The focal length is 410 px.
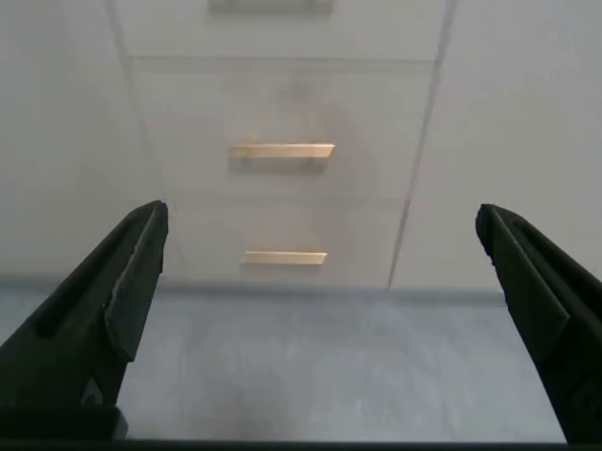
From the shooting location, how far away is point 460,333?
840 millimetres

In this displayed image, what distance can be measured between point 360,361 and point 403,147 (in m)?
0.435

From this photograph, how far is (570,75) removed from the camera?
1.719 feet

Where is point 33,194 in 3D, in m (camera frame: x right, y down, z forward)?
(-0.476, -0.055, 0.719)

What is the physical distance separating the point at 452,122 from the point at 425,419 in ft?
1.707

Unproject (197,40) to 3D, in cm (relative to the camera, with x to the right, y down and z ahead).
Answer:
(-12.9, -23.0, 50.6)

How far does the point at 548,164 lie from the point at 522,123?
96 mm

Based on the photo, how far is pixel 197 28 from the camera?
49.6 centimetres

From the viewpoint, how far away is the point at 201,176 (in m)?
0.662

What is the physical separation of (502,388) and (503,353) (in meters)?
0.071

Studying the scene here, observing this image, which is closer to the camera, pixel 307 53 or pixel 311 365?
pixel 307 53

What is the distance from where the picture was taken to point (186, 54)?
51.9cm

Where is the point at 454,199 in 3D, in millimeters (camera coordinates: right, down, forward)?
(254, -43, 681)

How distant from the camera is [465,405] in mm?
752

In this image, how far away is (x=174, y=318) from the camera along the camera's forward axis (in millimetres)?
884

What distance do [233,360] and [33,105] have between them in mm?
562

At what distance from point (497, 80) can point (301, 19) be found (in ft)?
0.867

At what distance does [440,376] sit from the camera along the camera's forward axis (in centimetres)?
78.7

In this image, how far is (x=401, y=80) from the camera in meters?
0.535

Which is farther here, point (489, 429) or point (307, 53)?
point (489, 429)

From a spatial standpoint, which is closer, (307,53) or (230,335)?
(307,53)
